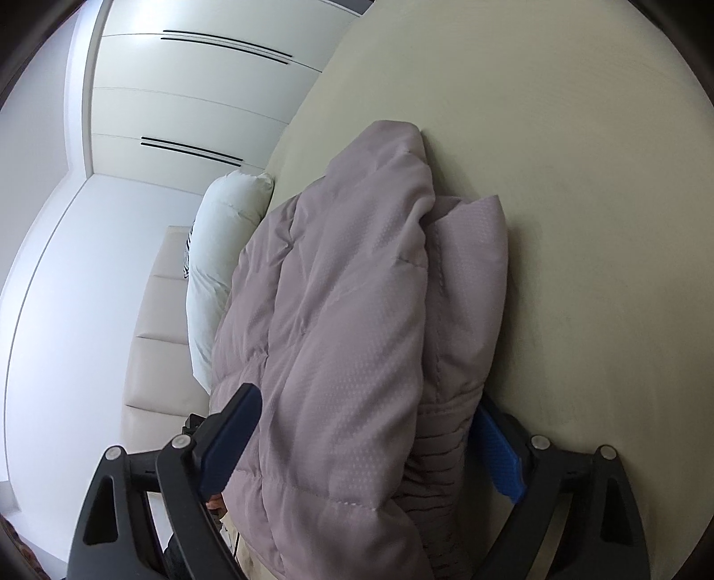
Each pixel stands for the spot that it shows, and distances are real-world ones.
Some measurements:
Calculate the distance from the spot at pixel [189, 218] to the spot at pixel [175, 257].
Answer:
about 1.9 ft
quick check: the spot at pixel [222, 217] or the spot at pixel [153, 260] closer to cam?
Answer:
the spot at pixel [222, 217]
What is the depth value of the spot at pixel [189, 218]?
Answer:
about 6.4 ft
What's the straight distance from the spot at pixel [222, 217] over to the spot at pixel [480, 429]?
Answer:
about 2.9 ft
